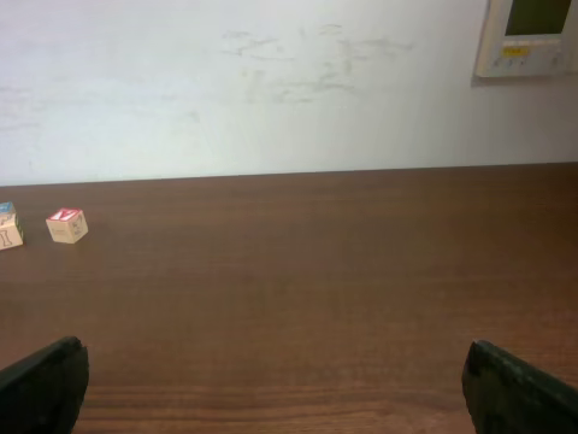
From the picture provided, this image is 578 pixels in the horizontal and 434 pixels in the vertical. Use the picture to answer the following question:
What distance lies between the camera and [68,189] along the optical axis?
0.602 metres

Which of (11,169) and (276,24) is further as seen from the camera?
(11,169)

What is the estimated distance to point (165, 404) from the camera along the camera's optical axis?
0.275 meters

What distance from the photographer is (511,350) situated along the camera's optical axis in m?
0.318

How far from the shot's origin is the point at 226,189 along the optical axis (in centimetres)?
59.3

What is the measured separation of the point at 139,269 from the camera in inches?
16.40

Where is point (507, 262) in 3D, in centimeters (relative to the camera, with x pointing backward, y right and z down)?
(-42.2, 23.1, 4.8)

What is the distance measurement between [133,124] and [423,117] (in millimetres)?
446

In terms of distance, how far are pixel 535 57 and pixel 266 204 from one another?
0.438m

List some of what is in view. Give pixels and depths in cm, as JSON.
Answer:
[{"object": "loose cubes", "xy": [6, 233], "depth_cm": 44.4}]

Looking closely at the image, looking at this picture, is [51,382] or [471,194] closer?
[51,382]

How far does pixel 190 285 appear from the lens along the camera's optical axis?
0.393 metres

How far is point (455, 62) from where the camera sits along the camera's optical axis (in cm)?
57.1

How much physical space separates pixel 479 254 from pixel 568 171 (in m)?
0.328

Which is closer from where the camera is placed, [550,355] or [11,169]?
[550,355]

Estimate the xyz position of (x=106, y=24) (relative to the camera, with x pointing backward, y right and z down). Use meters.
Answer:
(-0.512, -0.246, -0.259)

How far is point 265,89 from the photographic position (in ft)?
1.875

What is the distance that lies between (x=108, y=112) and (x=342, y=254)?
1.335ft
